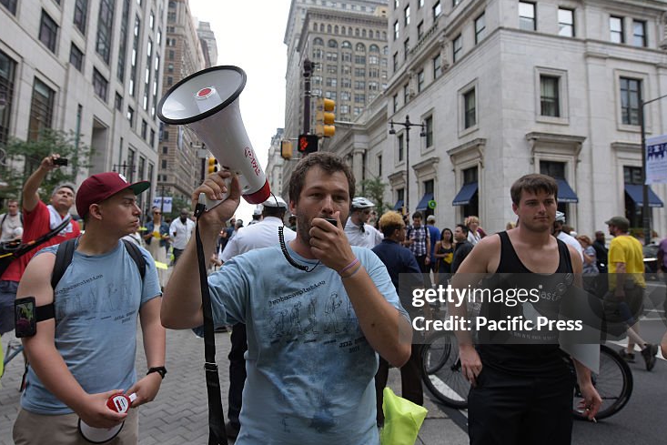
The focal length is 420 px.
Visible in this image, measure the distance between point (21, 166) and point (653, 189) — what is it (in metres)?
37.1

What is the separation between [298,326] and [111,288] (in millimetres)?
1258

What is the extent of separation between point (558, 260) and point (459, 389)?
3.02 metres

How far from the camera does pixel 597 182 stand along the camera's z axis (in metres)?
24.3

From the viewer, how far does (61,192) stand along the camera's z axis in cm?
523

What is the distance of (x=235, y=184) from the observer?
1630 millimetres

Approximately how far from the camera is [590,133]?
24746mm

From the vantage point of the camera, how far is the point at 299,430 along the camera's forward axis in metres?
1.54

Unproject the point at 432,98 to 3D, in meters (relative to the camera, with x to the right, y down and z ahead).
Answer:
(7.23, -9.16, 31.35)

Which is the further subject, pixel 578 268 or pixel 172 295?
pixel 578 268

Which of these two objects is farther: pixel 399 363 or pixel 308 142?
pixel 308 142

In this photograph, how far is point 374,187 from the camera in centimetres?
3648

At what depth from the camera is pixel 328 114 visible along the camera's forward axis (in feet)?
37.8

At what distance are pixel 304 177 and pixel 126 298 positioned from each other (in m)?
1.37

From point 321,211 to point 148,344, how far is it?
140 cm

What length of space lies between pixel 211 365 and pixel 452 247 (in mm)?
11315

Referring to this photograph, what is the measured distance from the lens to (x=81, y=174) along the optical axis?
3027 cm

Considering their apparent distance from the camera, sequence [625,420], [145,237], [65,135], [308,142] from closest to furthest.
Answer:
1. [625,420]
2. [308,142]
3. [145,237]
4. [65,135]

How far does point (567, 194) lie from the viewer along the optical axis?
2329cm

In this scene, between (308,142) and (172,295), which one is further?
(308,142)

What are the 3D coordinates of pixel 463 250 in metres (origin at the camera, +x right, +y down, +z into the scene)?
(1.41, 0.30, 4.75)

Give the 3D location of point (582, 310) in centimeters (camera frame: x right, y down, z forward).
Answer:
(160, 56, 286)

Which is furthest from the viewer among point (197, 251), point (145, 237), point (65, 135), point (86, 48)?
point (86, 48)
